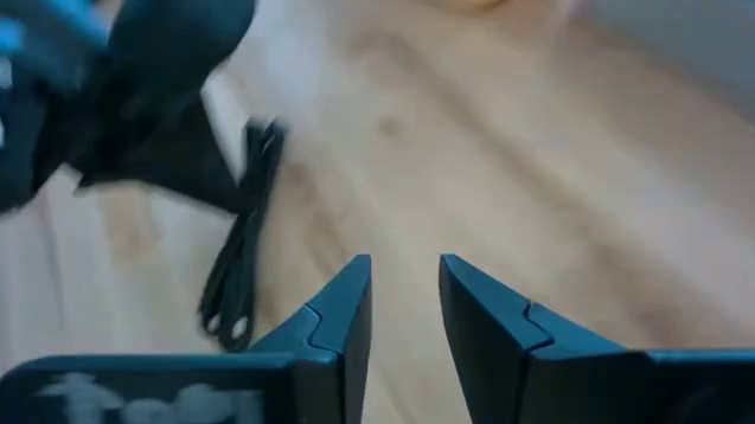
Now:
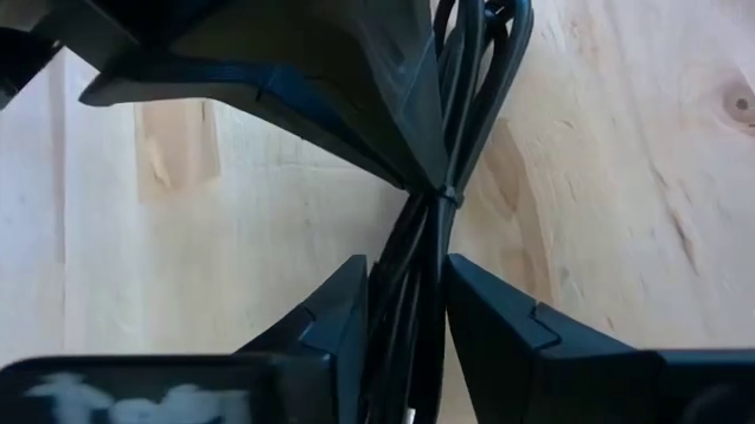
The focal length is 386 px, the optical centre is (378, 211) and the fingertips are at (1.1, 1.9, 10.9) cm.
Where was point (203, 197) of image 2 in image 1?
[153, 254]
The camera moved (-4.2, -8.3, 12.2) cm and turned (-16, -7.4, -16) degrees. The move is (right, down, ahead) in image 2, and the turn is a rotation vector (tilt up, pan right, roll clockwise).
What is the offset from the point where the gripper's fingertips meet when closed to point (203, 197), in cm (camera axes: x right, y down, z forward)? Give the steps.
Match in image 1: (153, 254)
Lens distortion: small
Corrected for the turn = (153, 254) rotated by (16, 7.4, 16) degrees = (222, 92)
Disparity in y = 92 − 197 = -105 px
Pixels from centre = 92 − 211 = -119 px
Depth = (focal length × move down − pixels from centre × move ahead) ÷ disparity = (386 × (-8.3) − (-119) × 12.2) ÷ (-105) = (-3203.8 − (-1451.8)) ÷ (-105) = -1752 ÷ (-105) = 16.7 cm
Right of the camera = (x − centre x) × depth ÷ focal length = (203 − 378) × 16.7 ÷ 386 = -7.6 cm
Down from the camera = (y − centre y) × depth ÷ focal length = (197 − 211) × 16.7 ÷ 386 = -0.6 cm
Offset = (right, down, depth) − fingertips = (-7.6, -0.6, 16.7) − (1.1, 1.9, 10.9) = (-8.7, -2.5, 5.8) cm
Would closing now pinch that exact spot? no
